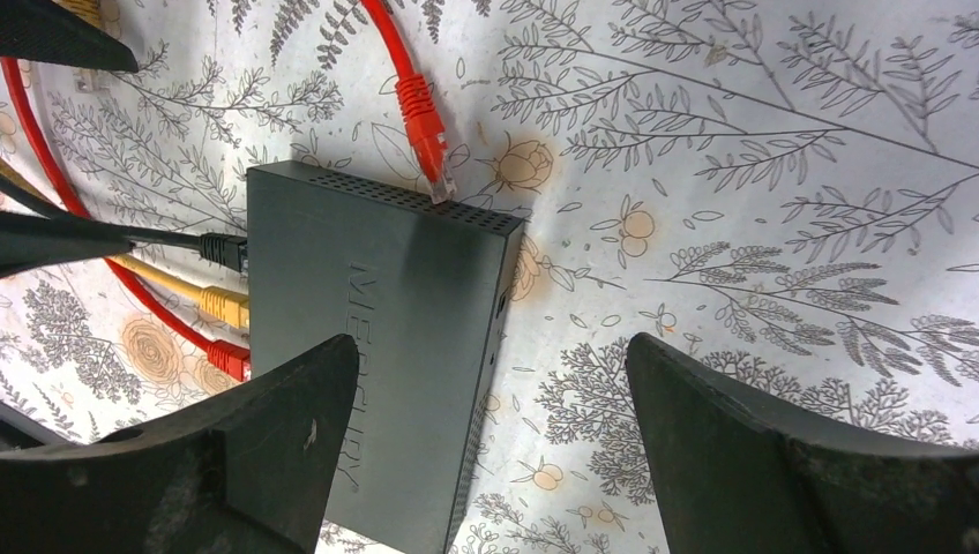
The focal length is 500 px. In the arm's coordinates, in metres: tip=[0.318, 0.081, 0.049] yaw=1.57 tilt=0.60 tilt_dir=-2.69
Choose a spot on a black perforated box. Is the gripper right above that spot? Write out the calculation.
Black perforated box: pixel (386, 268)
Spot straight below the gripper: (527, 291)
Offset right in the picture ≈ -0.045 m
Offset up in the picture ≈ 0.014 m
Picture right, in the arm's axes = (cos(yaw), sin(yaw)) = (cos(1.57), sin(1.57)) = (0.001, 1.000)
Picture up, in the arm's axes = (-sin(yaw), cos(yaw)) = (-1.000, 0.001)
Move = offset right * picture right + offset up * picture up = -0.045 * (0.001, 1.000) + 0.014 * (-1.000, 0.001) = (-0.014, -0.045) m
Goal = tip + move = (0.318, 0.081) + (-0.014, -0.045) = (0.304, 0.036) m
Distance to move = sqrt((-0.014)^2 + (-0.045)^2) = 0.047 m
Lined up (within 0.02 m)? 0.047 >= 0.02, so no
